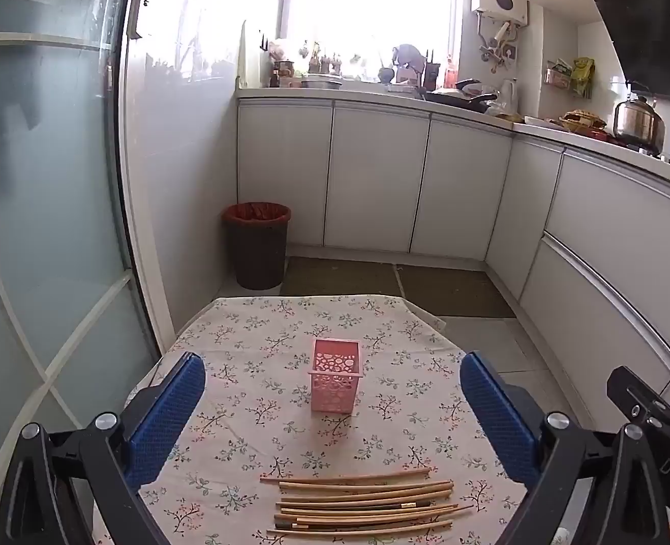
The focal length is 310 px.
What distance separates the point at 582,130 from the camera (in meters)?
0.987

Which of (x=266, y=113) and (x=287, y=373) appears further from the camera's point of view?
(x=266, y=113)

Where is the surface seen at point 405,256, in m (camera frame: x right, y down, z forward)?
(0.342, -0.076, 1.488)

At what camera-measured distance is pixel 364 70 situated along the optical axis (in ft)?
5.184

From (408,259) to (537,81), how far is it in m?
1.282

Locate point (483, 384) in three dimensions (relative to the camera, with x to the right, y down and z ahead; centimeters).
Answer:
(4.9, 3.8, 9.1)

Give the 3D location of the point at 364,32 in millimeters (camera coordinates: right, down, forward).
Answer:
(180, -1444, 1478)

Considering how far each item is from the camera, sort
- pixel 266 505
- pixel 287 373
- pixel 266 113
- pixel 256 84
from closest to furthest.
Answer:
1. pixel 266 505
2. pixel 287 373
3. pixel 266 113
4. pixel 256 84

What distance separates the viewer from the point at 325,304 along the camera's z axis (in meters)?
0.722

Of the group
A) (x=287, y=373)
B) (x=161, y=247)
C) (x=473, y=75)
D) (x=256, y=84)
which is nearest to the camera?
(x=287, y=373)

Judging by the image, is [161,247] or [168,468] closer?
[168,468]

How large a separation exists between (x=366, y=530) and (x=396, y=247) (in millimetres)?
1267

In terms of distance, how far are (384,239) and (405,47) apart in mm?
1007

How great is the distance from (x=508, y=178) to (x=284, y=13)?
5.259 ft

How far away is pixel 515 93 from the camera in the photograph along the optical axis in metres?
1.378

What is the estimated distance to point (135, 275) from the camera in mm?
461

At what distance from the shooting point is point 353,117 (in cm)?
116.7

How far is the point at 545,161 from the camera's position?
0.936 metres

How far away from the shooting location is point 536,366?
93.2 cm

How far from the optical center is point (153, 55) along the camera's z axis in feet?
1.651

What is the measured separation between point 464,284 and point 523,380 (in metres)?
0.614

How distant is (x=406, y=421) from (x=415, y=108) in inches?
45.45

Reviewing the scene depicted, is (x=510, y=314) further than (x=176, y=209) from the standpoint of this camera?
Yes
